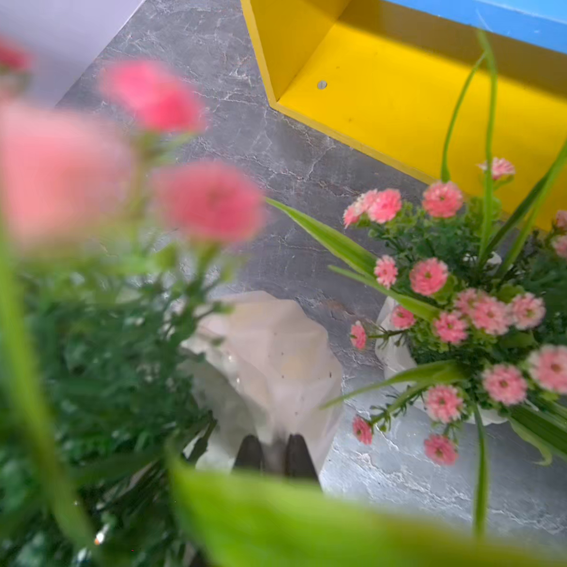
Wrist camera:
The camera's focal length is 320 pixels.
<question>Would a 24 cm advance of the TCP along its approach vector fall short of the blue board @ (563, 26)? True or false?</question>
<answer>False</answer>
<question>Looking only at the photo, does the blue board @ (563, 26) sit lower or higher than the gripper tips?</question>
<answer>Higher</answer>
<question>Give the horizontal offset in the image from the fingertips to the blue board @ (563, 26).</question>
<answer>Right 4.8 in</answer>
